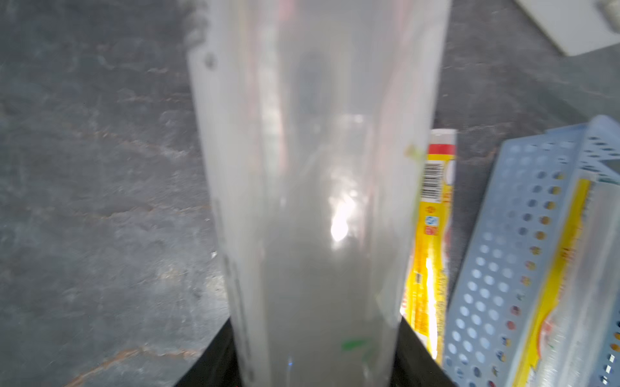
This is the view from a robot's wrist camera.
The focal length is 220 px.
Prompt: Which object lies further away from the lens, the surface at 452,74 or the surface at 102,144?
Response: surface at 452,74

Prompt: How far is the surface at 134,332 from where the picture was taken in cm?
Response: 19.2

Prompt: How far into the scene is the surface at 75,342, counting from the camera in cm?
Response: 18.2

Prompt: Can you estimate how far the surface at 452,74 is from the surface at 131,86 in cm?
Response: 32.2

